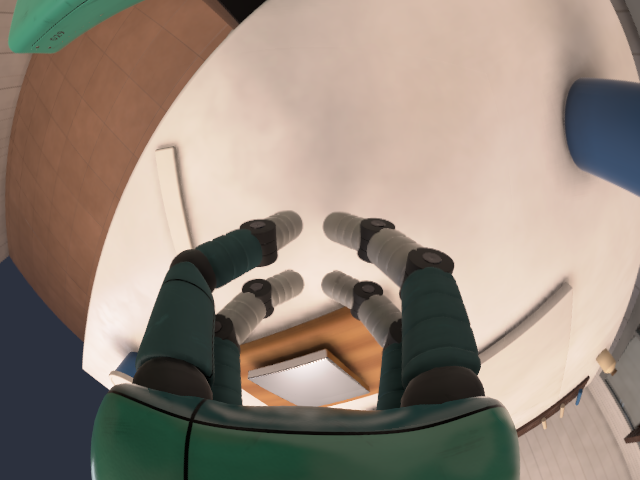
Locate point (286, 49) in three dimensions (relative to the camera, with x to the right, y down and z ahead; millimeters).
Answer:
(-23, -132, 134)

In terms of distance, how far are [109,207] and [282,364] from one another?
1.537 meters

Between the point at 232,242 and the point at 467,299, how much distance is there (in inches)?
10.12

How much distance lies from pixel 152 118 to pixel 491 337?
142.5cm

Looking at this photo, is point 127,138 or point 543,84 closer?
point 543,84

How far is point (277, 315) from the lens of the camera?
241 mm

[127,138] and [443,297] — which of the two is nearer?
[443,297]

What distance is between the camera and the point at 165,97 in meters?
0.856

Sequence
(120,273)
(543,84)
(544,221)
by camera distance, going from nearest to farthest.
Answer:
(543,84) < (544,221) < (120,273)

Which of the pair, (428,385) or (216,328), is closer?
(428,385)

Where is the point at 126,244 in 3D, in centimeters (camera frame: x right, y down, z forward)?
(-20.3, 0.5, 20.3)

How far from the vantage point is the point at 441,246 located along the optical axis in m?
0.206

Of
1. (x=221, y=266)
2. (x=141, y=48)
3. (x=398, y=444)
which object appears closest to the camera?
(x=398, y=444)

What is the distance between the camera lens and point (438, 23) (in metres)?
0.119

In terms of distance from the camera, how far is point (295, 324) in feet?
0.812

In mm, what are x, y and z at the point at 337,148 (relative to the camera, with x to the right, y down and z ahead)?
(13, -66, 169)

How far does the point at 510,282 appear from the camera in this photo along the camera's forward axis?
0.754 ft

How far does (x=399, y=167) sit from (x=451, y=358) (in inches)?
6.21

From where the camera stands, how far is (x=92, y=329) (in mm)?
280

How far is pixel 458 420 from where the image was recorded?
0.026 metres

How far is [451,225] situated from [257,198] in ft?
0.546

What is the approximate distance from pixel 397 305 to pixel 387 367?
0.163m

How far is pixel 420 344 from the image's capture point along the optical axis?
0.050 meters
